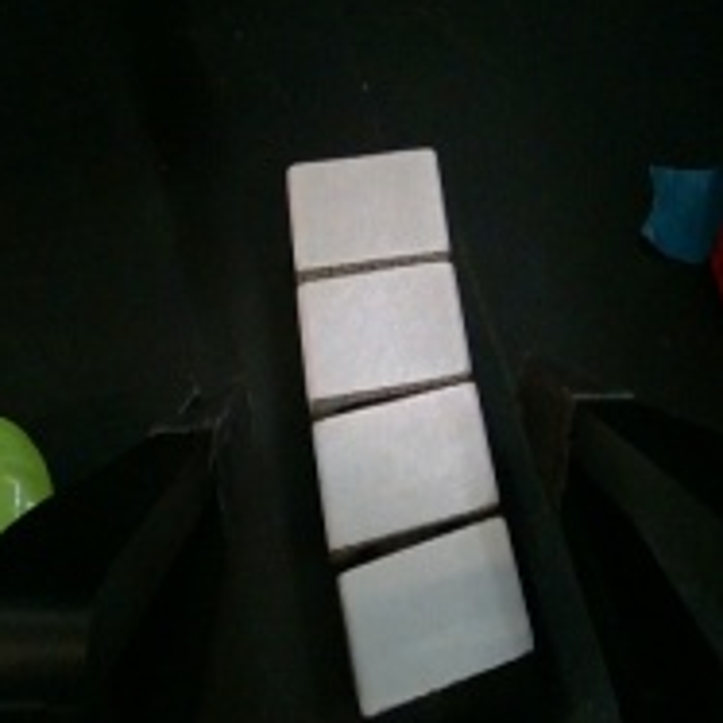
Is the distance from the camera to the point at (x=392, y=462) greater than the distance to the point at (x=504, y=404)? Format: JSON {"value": false}
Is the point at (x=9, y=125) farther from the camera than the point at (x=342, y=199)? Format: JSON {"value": true}
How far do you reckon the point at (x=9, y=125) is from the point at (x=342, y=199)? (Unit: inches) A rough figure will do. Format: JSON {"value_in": 5}
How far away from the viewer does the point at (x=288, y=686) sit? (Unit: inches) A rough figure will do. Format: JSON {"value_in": 6}
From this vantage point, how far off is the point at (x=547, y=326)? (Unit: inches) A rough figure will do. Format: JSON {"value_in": 7}
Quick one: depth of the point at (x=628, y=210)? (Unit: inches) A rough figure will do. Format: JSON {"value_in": 7}
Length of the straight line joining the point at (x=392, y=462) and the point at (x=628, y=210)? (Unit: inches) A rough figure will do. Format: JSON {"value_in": 4}
